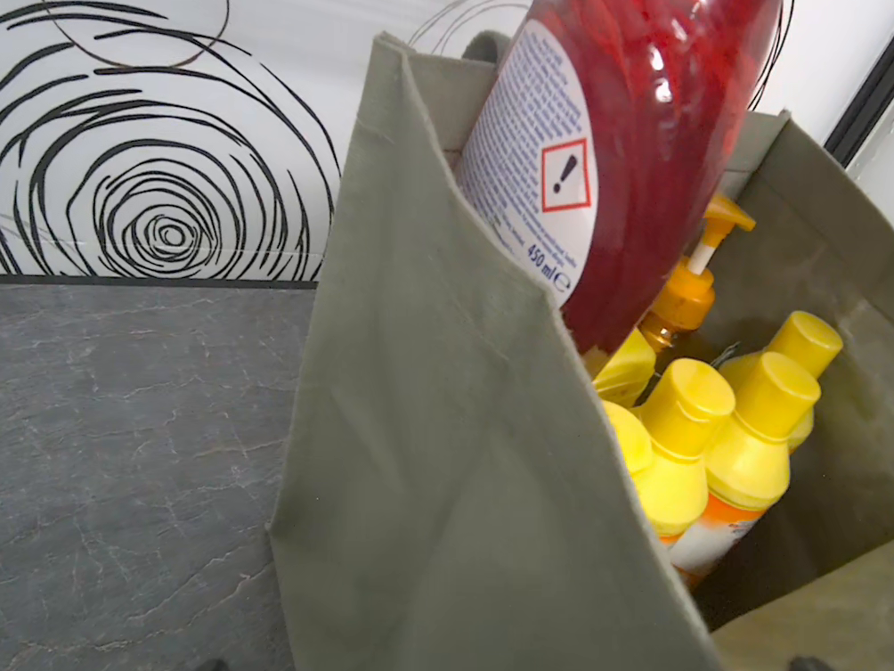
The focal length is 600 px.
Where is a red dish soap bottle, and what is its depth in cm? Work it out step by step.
Pixel: (605, 134)
Edge pixels: (519, 31), (737, 133)
Apparent size = √((737 - 519)² + (133 - 31)²) = 241 px
Actual size ≈ 6.2 cm
Distance from the camera = focal length × actual size / apparent size = 600 × 6.2 / 241 = 15.4 cm
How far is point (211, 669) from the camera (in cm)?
9.1
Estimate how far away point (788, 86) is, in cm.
70.7
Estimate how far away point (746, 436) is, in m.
0.256
